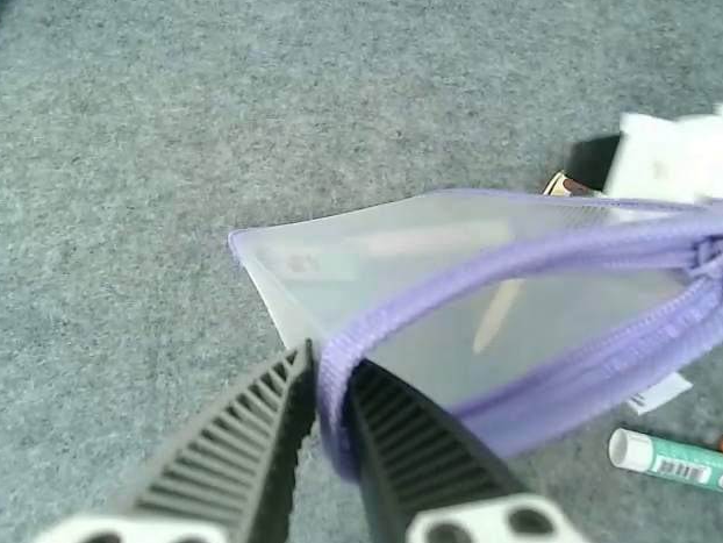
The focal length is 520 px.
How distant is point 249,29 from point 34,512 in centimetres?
31.6

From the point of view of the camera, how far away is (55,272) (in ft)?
0.994

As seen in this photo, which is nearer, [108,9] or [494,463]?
[494,463]

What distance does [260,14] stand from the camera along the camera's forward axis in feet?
1.191

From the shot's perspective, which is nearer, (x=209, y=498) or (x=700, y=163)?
(x=209, y=498)

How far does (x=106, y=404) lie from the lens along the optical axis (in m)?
0.283

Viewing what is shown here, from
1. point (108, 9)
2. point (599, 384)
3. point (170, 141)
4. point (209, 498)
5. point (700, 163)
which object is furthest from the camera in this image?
point (108, 9)

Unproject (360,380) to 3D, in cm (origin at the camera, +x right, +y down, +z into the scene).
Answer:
(0.0, 2.4, 11.6)

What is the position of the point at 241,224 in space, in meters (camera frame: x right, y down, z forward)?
(-0.073, -0.028, 0.316)

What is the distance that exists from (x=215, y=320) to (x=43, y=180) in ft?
0.460

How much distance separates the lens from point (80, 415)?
11.04 inches

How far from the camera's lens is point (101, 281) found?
30.2cm

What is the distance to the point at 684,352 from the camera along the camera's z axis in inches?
5.63

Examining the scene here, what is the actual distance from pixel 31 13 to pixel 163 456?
390mm

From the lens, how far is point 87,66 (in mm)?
345

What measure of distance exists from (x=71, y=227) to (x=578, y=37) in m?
0.355

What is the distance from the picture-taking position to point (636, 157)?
0.191 metres
